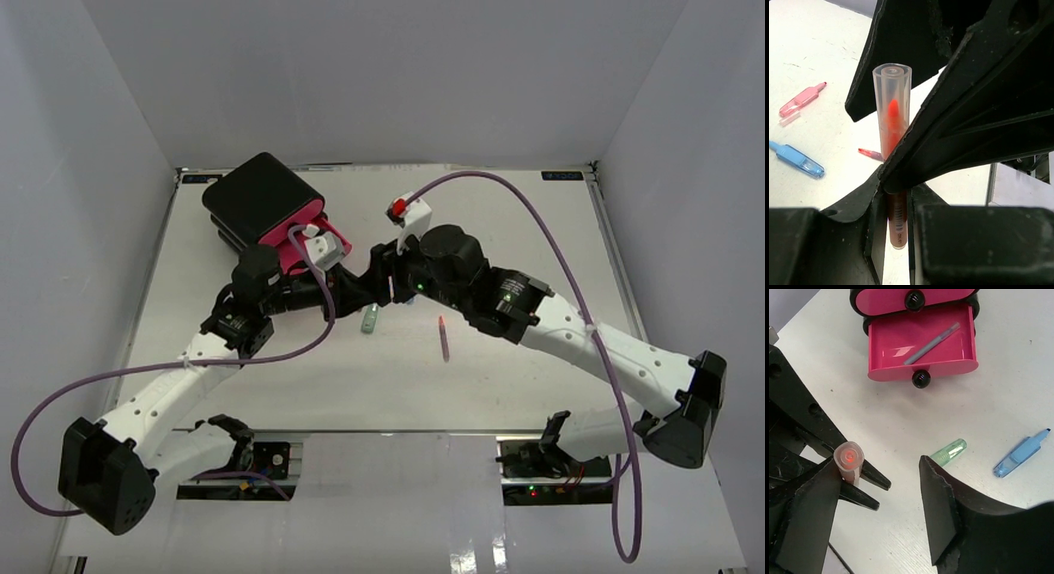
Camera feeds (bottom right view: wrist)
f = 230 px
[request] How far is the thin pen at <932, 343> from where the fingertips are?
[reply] About 30.8 cm
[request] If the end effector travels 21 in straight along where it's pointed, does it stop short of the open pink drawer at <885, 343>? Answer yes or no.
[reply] No
